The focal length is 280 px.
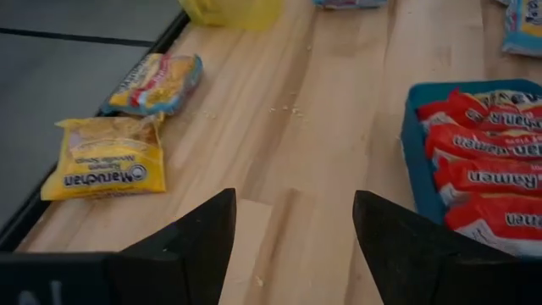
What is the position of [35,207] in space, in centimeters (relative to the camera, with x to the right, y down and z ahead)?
(-30.5, 6.7, 34.7)

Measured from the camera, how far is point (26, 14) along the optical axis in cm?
255.0

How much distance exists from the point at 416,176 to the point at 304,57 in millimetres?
272

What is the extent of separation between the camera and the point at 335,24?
49.8 cm

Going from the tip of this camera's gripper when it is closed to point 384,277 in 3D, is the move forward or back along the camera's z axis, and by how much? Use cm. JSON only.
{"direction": "back", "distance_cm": 2.7}

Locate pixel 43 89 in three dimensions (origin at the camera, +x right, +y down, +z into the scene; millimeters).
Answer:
(-1608, -465, 1900)

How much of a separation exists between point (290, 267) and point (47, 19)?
3.28 m

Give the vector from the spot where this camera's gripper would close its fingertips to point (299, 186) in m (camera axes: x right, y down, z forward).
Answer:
(0.021, 0.018, 0.219)

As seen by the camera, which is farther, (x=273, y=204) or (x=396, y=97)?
(x=396, y=97)

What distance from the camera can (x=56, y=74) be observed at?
1.97 metres

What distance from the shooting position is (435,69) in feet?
1.32

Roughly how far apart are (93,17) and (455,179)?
303.7 cm

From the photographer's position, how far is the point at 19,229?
335mm

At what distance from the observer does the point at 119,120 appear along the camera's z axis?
1.226 feet

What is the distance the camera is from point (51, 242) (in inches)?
12.92

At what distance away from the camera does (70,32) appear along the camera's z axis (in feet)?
7.50

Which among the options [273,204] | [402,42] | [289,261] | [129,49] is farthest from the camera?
[129,49]

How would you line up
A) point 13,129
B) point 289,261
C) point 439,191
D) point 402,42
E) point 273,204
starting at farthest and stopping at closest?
1. point 13,129
2. point 402,42
3. point 273,204
4. point 289,261
5. point 439,191

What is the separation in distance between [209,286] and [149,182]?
0.986ft

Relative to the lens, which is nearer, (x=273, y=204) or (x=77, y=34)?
(x=273, y=204)

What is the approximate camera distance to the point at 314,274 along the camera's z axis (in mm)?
274

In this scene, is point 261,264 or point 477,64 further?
point 477,64

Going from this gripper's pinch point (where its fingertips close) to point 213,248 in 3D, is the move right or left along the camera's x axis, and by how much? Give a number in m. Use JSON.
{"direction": "left", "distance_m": 0.027}

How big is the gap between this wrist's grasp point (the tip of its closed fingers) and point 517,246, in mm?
161

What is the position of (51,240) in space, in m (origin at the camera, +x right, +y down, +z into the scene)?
(-0.270, 0.103, 0.330)

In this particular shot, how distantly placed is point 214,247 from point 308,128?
310 millimetres

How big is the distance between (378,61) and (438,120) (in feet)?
0.74
